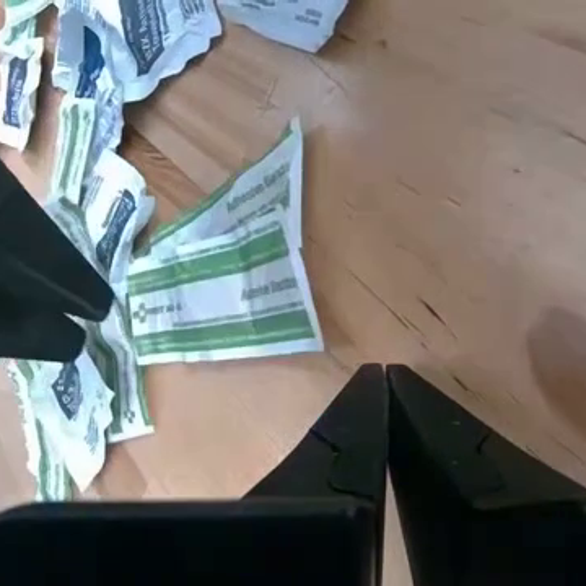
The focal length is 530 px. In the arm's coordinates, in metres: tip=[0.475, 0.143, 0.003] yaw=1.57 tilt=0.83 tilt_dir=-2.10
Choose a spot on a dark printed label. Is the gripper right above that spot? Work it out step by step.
Dark printed label: at (152, 25)
Spot straight below the gripper: (406, 379)
Offset right in the image ≈ -0.096 m
Offset up in the image ≈ 0.109 m
Image right, in the arm's axes = (cos(yaw), sin(yaw)) = (cos(1.57), sin(1.57)) = (0.001, 1.000)
Image up, in the arm's axes = (-sin(yaw), cos(yaw)) = (-1.000, 0.001)
Move = offset right × image right + offset up × image up = -0.096 × (0.001, 1.000) + 0.109 × (-1.000, 0.001) = (-0.109, -0.096) m
Goal = tip + move = (0.475, 0.143) + (-0.109, -0.096) = (0.366, 0.047) m
Length of the move = √((-0.109)² + (-0.096)²) = 0.145 m
Lined up (within 0.02 m)? 0.145 ≥ 0.02, so no
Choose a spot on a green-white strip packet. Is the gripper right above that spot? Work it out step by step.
Green-white strip packet: at (220, 295)
Spot straight below the gripper: (406, 379)
Offset right in the image ≈ -0.059 m
Offset up in the image ≈ 0.019 m
Image right, in the arm's axes = (cos(yaw), sin(yaw)) = (cos(1.57), sin(1.57)) = (0.001, 1.000)
Image up, in the arm's axes = (-sin(yaw), cos(yaw)) = (-1.000, 0.001)
Move = offset right × image right + offset up × image up = -0.059 × (0.001, 1.000) + 0.019 × (-1.000, 0.001) = (-0.019, -0.059) m
Goal = tip + move = (0.475, 0.143) + (-0.019, -0.059) = (0.456, 0.084) m
Length of the move = √((-0.019)² + (-0.059)²) = 0.062 m
Lined up (within 0.02 m)? 0.062 ≥ 0.02, so no
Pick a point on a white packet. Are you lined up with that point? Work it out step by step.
White packet: at (21, 56)
Spot straight below the gripper: (406, 379)
Offset right in the image ≈ -0.198 m
Offset up in the image ≈ 0.129 m
Image right, in the arm's axes = (cos(yaw), sin(yaw)) = (cos(1.57), sin(1.57)) = (0.001, 1.000)
Image up, in the arm's axes = (-sin(yaw), cos(yaw)) = (-1.000, 0.001)
Move = offset right × image right + offset up × image up = -0.198 × (0.001, 1.000) + 0.129 × (-1.000, 0.001) = (-0.129, -0.198) m
Goal = tip + move = (0.475, 0.143) + (-0.129, -0.198) = (0.346, -0.055) m
Length of the move = √((-0.129)² + (-0.198)²) = 0.236 m
Lined up (within 0.02 m)? 0.236 ≥ 0.02, so no
